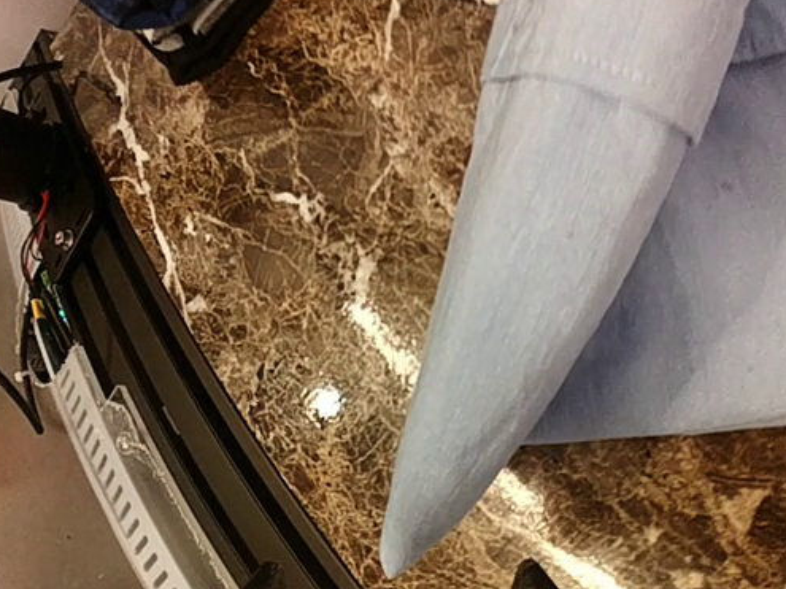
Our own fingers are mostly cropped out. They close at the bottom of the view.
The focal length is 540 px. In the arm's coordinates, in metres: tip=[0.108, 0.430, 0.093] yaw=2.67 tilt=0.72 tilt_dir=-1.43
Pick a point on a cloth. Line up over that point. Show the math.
Cloth: at (681, 254)
Spot straight below the gripper: (517, 497)
Gap right in the picture ≈ 0.055 m
Gap up in the picture ≈ 0.073 m
Picture right, in the arm's axes = (cos(yaw), sin(yaw)) = (cos(2.67), sin(2.67)) = (-0.891, 0.454)
Picture up, in the arm's axes = (-sin(yaw), cos(yaw)) = (-0.454, -0.891)
Move = gap right · picture right + gap up · picture up = 0.055 · (-0.891, 0.454) + 0.073 · (-0.454, -0.891) = (-0.082, -0.040) m
Goal = tip + move = (0.108, 0.430) + (-0.082, -0.040) = (0.026, 0.390) m
Distance to move = √((-0.082)² + (-0.040)²) = 0.091 m
Lined up already (within 0.02 m)? 0.091 ≥ 0.02, so no
